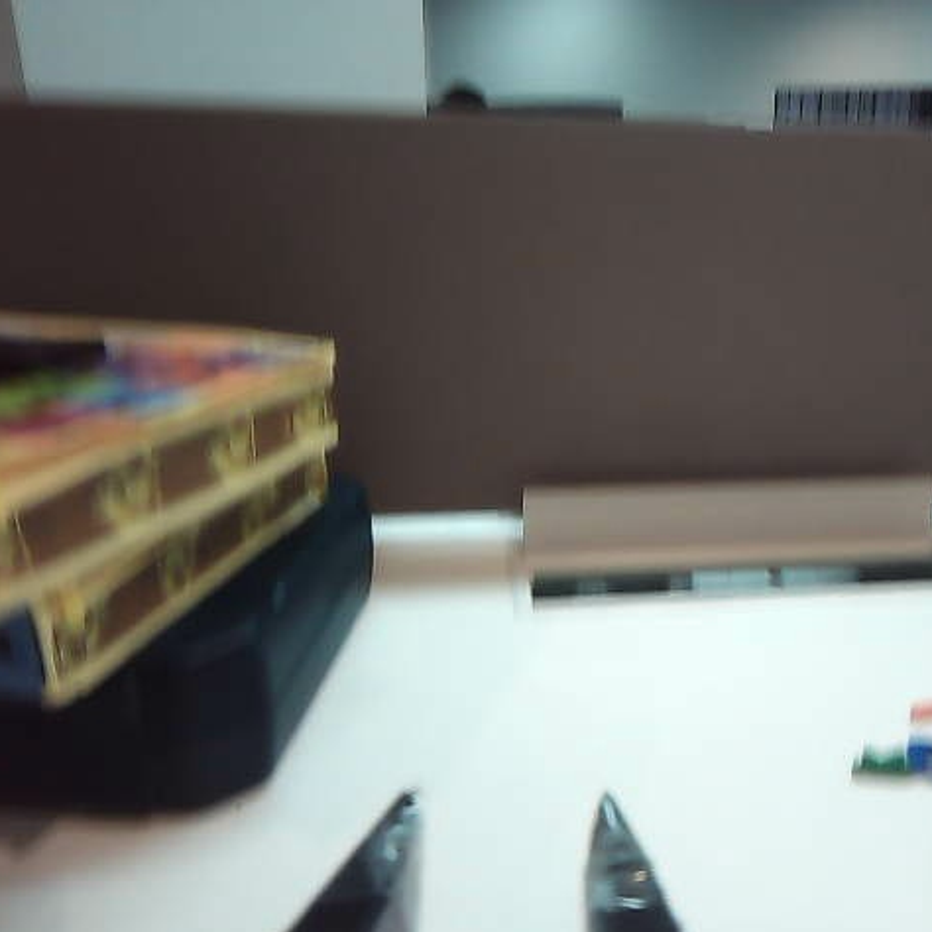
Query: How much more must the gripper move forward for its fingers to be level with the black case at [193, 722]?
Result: Approx. 252 millimetres.
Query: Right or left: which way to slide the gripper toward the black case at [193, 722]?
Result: Left.
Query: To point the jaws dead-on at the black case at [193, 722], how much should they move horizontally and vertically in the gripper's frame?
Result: 184 millimetres to the left, then 233 millimetres down.
